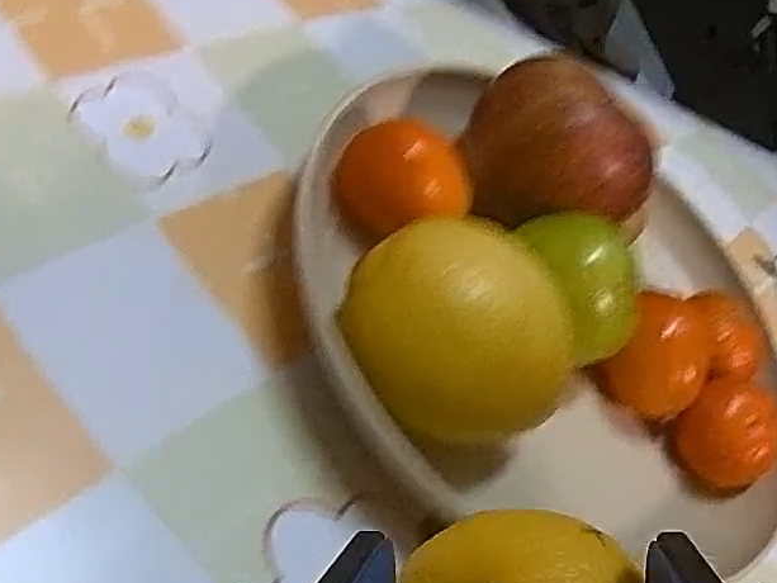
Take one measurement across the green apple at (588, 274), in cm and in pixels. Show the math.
Real span ≈ 4.3 cm
Edge pixels: (559, 213), (622, 344)
Apparent span = √((622 − 559)² + (344 − 213)²) = 145 px
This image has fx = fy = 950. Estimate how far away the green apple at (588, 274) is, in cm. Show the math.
Depth = focal length × real span / apparent span = 950 × 4.3 / 145 = 28.2 cm
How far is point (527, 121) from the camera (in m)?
0.290
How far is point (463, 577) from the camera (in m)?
0.155
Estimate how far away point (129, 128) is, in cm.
25.7
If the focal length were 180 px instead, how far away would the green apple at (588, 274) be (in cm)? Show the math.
Depth = focal length × real span / apparent span = 180 × 4.3 / 145 = 5.3 cm
